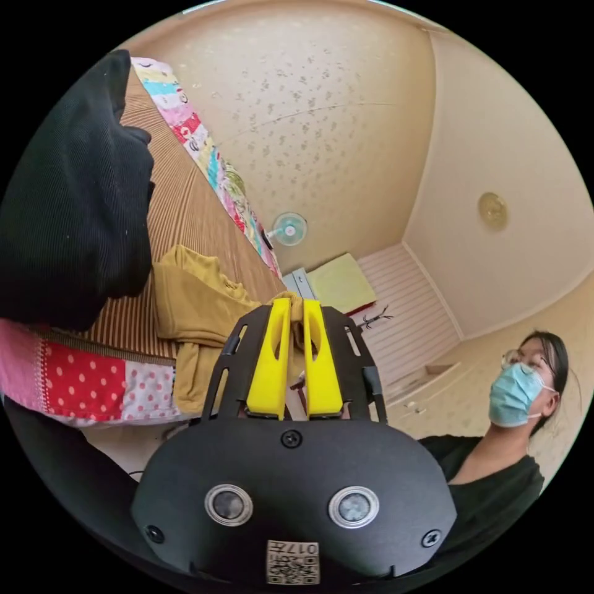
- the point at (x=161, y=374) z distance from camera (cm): 24.1
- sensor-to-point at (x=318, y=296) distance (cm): 316.1
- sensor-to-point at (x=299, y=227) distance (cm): 206.2
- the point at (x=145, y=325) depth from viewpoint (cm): 24.0
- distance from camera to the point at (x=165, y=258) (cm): 33.2
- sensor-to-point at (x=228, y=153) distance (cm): 127.0
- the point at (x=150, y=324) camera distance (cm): 25.0
